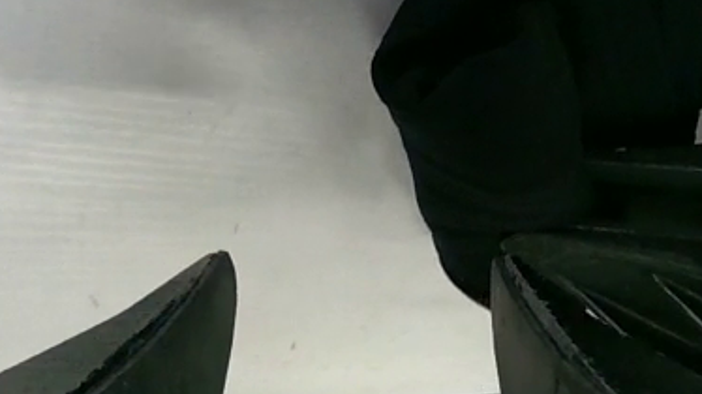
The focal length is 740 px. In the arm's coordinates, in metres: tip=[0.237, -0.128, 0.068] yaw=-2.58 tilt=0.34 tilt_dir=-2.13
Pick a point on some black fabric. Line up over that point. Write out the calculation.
Black fabric: pixel (571, 23)
Spot straight below the gripper: (306, 104)
Offset right in the picture ~ 0.062 m
Offset up in the picture ~ 0.024 m
Picture right, in the arm's axes = (cos(yaw), sin(yaw)) = (cos(-2.58), sin(-2.58)) = (-0.846, -0.533)
Picture up, in the arm's axes = (-sin(yaw), cos(yaw)) = (0.533, -0.846)
Move = offset right * picture right + offset up * picture up = 0.062 * (-0.846, -0.533) + 0.024 * (0.533, -0.846) = (-0.040, -0.053) m
Target = tip + move = (0.237, -0.128) + (-0.040, -0.053) = (0.197, -0.181) m
Distance to move = sqrt((-0.040)**2 + (-0.053)**2) = 0.066 m
Lined up before the move (within 0.02 m)? 0.066 >= 0.02, so no
